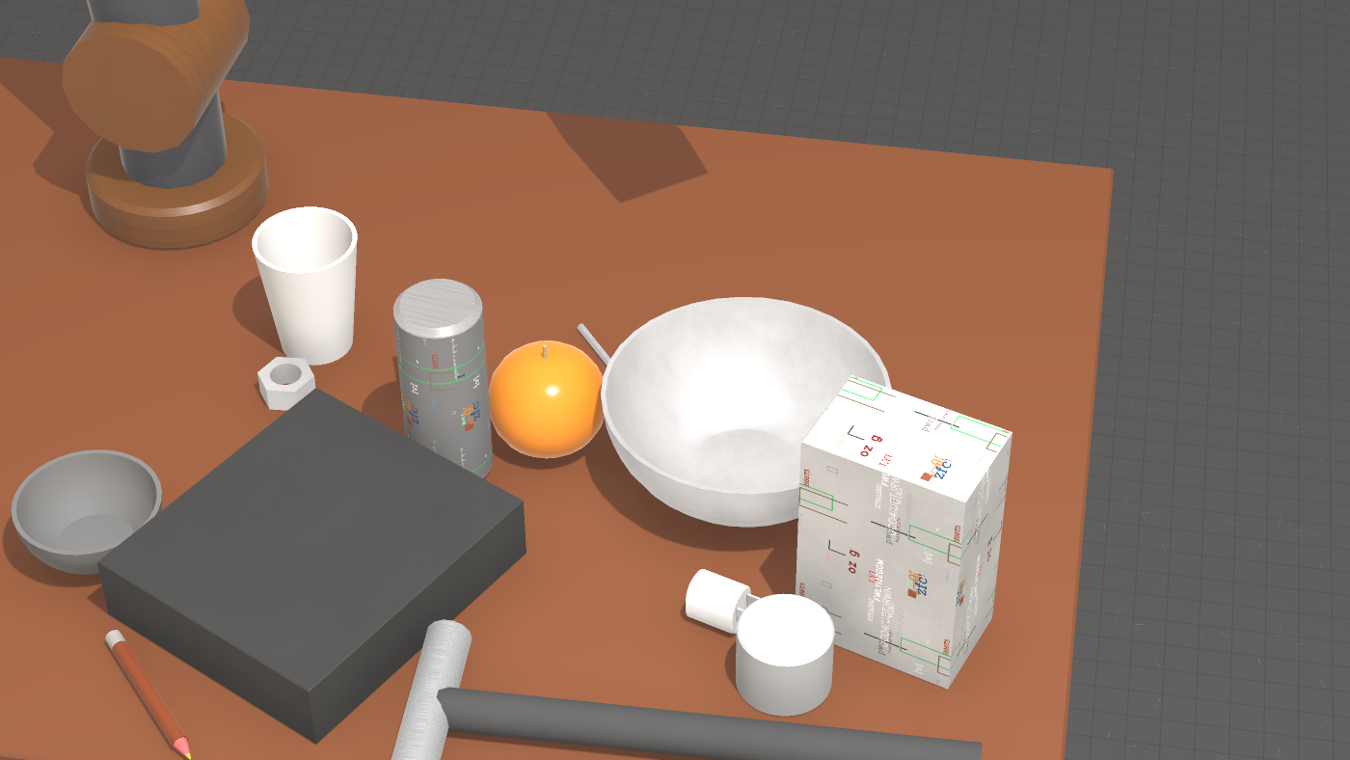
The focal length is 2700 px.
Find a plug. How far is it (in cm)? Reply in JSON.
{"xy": [717, 600], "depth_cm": 157.0}
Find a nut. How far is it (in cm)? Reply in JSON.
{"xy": [284, 375], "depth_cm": 174.6}
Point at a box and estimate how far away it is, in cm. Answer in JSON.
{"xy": [902, 527], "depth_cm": 148.9}
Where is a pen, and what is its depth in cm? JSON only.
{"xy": [148, 692], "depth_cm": 154.3}
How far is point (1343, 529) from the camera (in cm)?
264.8
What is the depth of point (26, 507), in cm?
162.9
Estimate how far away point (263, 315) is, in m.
1.800
